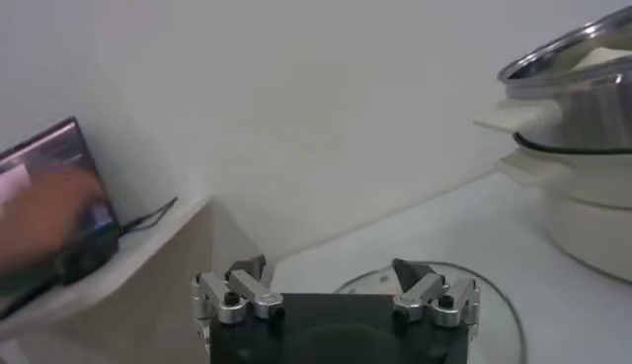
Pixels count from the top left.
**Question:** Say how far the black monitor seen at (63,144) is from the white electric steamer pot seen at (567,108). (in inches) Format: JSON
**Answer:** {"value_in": 30.9}

